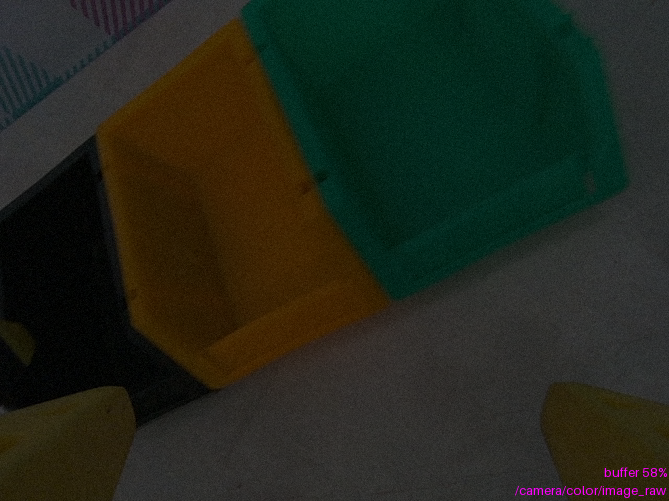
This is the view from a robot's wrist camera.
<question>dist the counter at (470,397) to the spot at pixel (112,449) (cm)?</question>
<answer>18.2</answer>
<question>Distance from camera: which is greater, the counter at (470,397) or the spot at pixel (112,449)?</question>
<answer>counter at (470,397)</answer>
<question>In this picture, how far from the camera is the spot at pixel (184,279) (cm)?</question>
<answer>25.6</answer>
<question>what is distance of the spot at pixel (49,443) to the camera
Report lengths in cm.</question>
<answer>6.7</answer>
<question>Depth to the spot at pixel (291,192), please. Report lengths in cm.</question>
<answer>28.2</answer>
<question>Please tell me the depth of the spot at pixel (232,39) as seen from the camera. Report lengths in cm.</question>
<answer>23.1</answer>
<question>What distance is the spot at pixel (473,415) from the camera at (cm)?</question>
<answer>21.5</answer>
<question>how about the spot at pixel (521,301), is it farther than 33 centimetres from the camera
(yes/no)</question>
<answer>No</answer>
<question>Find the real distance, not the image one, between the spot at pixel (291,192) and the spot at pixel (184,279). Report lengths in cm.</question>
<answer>9.0</answer>
